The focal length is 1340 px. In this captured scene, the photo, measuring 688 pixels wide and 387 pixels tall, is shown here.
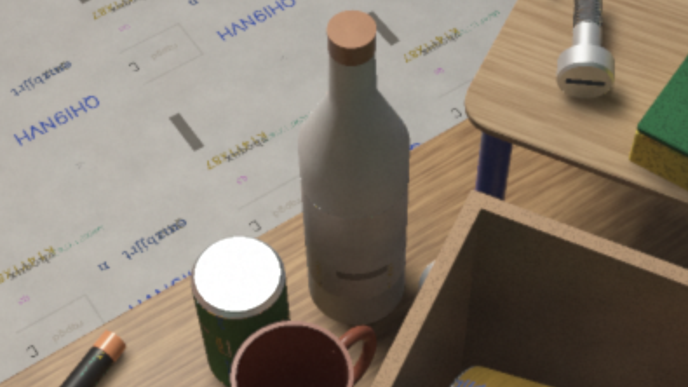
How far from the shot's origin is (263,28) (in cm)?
229.2

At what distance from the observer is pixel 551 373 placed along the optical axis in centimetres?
95.8

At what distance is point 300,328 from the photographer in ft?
3.01

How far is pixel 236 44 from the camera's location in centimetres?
227.3

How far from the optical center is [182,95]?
2214mm

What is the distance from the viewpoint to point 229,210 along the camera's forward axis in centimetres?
208.5

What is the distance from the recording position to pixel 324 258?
96.9cm

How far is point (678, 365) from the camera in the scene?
0.87m

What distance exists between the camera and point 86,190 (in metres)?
2.11

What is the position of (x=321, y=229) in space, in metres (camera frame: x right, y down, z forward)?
(-0.016, 0.025, 0.938)
